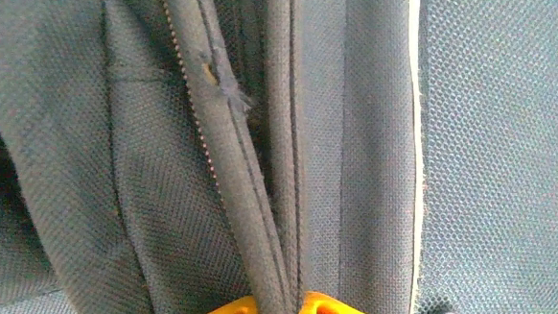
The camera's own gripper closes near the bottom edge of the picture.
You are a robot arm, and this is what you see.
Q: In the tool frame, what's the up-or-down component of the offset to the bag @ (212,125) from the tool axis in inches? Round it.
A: up 2 inches
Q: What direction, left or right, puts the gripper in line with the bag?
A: left
